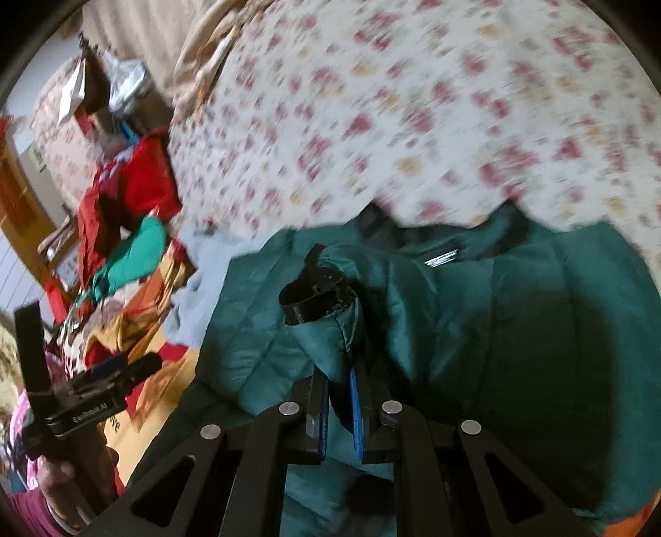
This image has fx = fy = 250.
Q1. distance from camera to the point at x=215, y=314? [m] Leave out the unit.
A1. 0.270

Q2. distance from camera to the point at x=355, y=249? [m] Leave out the unit.
A2. 0.131

Q3. distance from camera to the point at x=351, y=315? [m] Leave out the unit.
A3. 0.102

Q4. distance from camera to the point at x=273, y=103? [m] Leave out the unit.
A4. 0.328

Q5. distance from camera to the point at x=333, y=317? [m] Leave out the unit.
A5. 0.099

